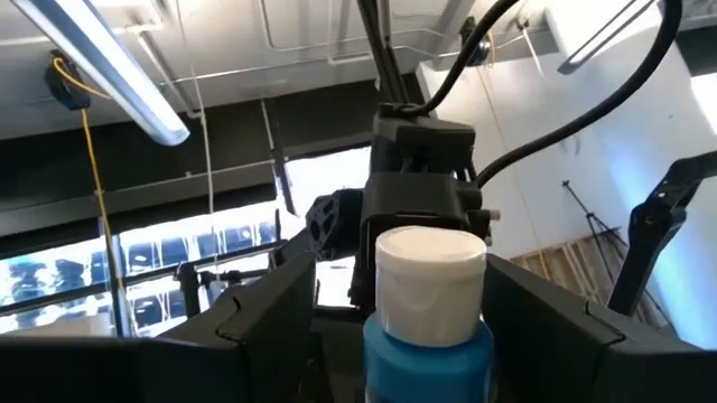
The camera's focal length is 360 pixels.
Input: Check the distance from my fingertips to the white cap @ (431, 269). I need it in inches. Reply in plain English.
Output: The straight-line distance between the gripper tips and the white cap @ (431, 269) is 1.4 inches.
